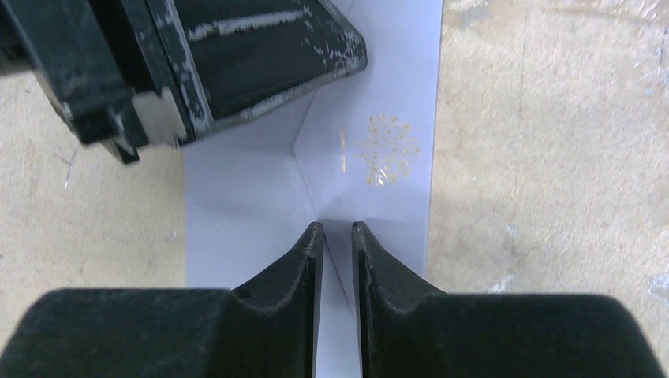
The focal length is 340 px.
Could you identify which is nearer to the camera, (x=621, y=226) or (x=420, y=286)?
(x=420, y=286)

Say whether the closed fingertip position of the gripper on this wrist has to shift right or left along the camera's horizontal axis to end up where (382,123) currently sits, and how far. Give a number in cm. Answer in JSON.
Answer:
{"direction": "right", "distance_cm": 2.0}

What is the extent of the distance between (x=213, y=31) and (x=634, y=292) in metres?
0.193

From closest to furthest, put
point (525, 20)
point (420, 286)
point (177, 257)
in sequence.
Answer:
point (420, 286) < point (525, 20) < point (177, 257)

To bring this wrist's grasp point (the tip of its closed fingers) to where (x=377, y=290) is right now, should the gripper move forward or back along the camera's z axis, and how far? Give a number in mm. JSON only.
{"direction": "back", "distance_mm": 63}

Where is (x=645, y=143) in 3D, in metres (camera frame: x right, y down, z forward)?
(0.128, -0.021, 0.142)

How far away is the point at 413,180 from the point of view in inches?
5.89

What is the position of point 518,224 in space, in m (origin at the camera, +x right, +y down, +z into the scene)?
(0.078, 0.013, 0.150)

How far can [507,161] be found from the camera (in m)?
0.147

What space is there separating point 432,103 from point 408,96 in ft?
0.036

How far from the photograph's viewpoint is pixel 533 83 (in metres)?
0.142

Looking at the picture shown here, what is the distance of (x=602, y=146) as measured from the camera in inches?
5.65

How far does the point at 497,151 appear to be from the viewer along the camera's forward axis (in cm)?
14.6

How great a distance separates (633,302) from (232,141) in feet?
0.632

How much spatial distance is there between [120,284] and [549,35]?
22.4 centimetres

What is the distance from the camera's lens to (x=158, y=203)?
6.25 inches

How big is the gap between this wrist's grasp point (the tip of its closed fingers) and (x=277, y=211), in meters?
0.033

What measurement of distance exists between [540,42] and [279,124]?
11.5 cm

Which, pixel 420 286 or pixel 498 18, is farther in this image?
pixel 498 18

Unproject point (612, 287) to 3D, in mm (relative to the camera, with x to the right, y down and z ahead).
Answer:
(121, 42, 150)

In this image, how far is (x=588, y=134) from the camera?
0.143 m

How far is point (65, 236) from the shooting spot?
164 mm

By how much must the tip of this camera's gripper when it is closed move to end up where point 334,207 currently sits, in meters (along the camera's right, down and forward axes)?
(-0.001, -0.020, 0.004)

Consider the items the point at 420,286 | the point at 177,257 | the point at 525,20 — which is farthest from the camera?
the point at 177,257

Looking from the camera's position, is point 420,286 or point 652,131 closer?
point 420,286

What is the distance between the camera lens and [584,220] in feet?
0.484
